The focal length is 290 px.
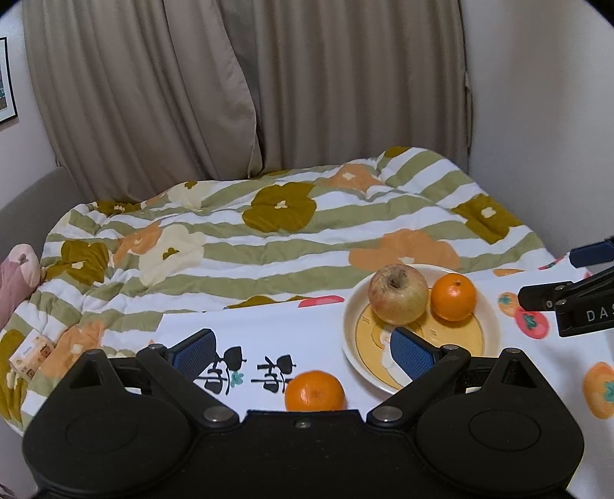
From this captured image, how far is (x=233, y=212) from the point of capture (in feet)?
3.266

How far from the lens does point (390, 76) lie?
1032 mm

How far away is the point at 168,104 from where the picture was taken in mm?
1044

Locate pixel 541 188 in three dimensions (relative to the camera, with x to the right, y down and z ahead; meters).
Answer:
(0.896, -0.294, 0.760)

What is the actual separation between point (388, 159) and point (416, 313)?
0.983 metres

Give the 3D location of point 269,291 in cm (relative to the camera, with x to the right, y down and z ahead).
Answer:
(-8.1, 6.3, 71.1)

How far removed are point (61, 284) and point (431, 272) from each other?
3.476 feet

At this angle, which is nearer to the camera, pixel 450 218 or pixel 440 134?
pixel 450 218

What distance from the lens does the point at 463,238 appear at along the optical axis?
0.710 m

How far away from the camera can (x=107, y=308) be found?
725 millimetres

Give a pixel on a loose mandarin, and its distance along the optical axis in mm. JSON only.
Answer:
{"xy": [315, 392], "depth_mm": 247}

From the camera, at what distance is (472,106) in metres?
1.038

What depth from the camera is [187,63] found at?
87.8 centimetres

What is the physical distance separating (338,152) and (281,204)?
1.697 ft

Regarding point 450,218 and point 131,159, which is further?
point 131,159

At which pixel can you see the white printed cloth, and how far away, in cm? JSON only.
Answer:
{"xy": [269, 330], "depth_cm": 36.9}

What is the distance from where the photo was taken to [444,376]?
0.076 meters

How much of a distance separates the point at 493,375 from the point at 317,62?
1.303m

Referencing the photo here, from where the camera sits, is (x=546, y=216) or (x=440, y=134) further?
(x=440, y=134)
